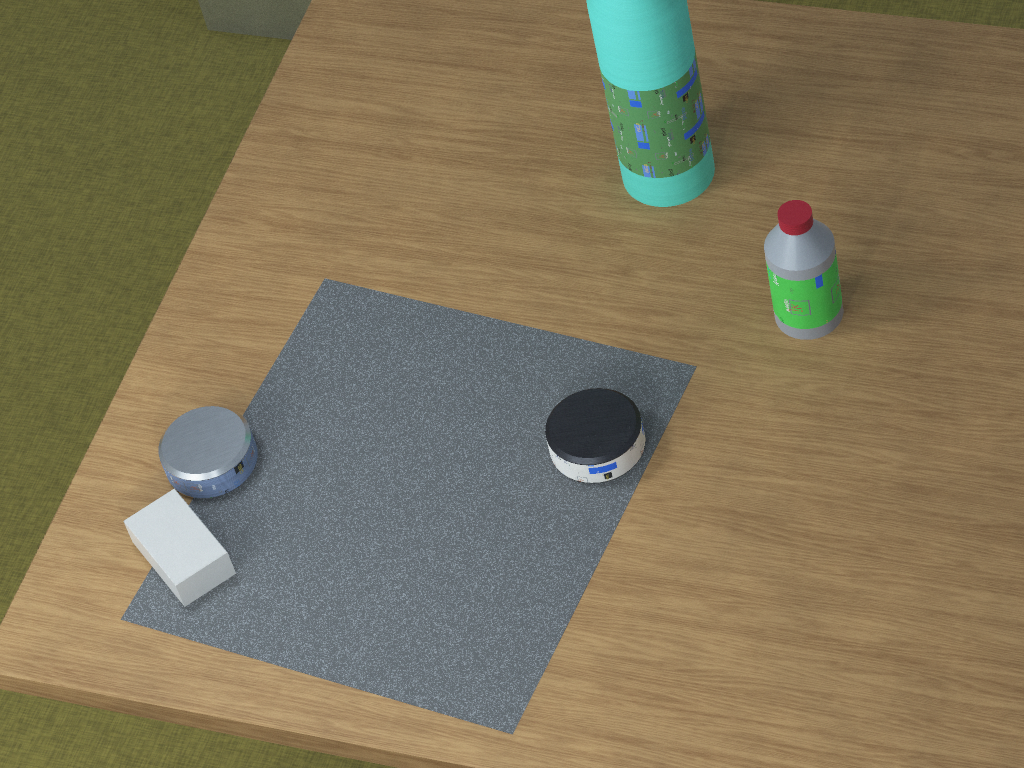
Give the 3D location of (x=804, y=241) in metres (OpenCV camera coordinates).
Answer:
(0.254, -0.124, 2.662)

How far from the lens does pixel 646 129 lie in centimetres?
279.2

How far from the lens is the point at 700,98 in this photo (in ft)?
9.206

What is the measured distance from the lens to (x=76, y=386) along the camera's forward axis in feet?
13.367

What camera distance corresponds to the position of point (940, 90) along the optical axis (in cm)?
290.7

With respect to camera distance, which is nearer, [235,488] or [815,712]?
[815,712]

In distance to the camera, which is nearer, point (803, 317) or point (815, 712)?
point (815, 712)

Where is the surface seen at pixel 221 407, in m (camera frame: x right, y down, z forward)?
(-0.262, 0.021, 2.759)

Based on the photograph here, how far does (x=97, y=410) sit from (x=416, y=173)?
120.3cm

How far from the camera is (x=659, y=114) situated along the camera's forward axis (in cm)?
277.6

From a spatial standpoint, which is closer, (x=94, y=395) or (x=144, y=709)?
(x=144, y=709)

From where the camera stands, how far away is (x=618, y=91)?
2.767 m

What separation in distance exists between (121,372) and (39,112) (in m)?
0.536

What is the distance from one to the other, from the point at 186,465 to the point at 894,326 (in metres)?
0.643

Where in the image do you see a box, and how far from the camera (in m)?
[179,547], 2.668 m

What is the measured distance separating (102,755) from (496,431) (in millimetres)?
1144

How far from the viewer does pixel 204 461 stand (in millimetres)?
2722

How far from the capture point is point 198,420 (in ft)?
9.035
